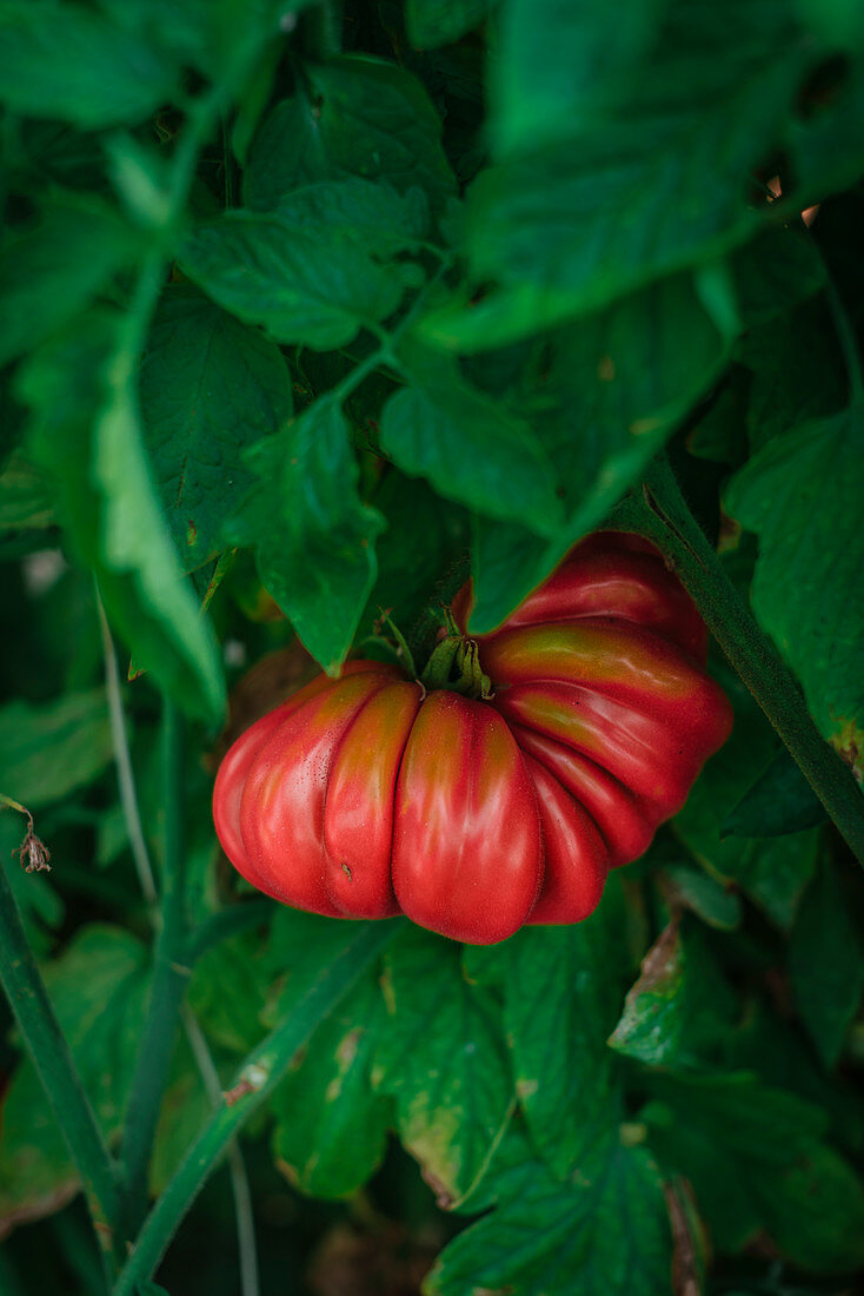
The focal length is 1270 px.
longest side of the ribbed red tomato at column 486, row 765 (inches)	4.3
